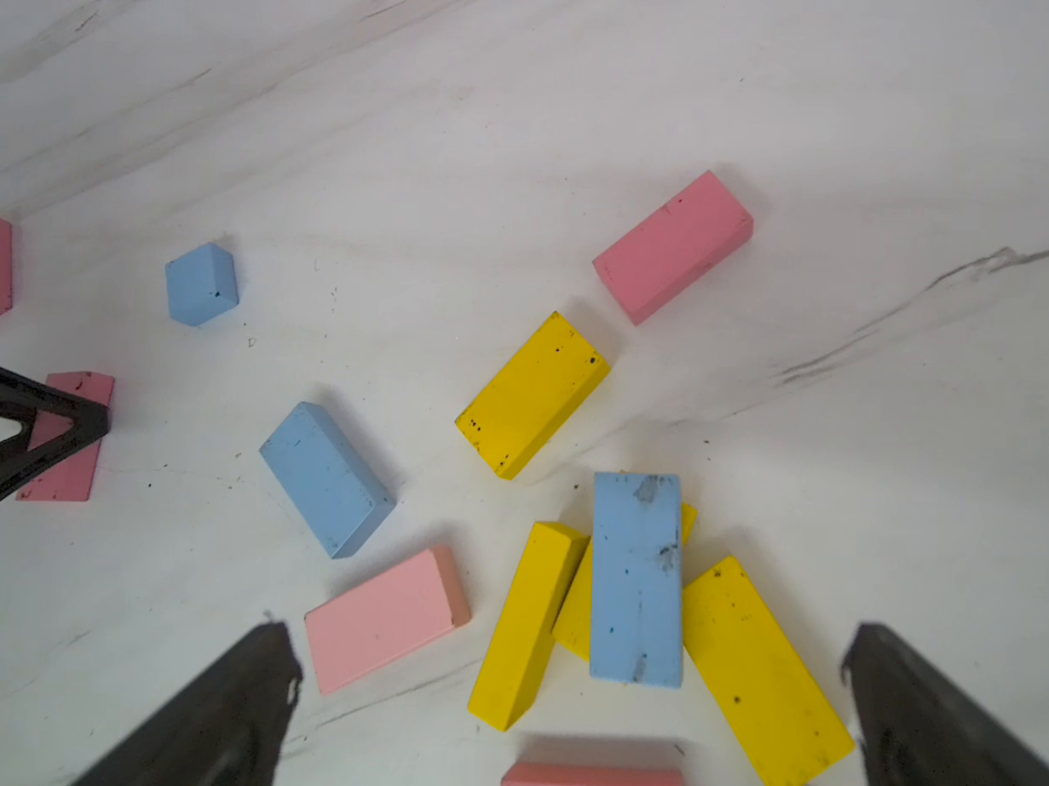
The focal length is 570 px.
[INFO] the yellow block @ (558,368) est. width: 1.3 in
[INFO] the pink block @ (405,609) to the light blue block @ (342,499) dist: 2.0 in
[INFO] longest extent of the light blue block @ (342,499): 2.5 in
[INFO] the light blue block @ (342,499) span across: 1.3 in
[INFO] the yellow block @ (558,368) long side: 2.4 in
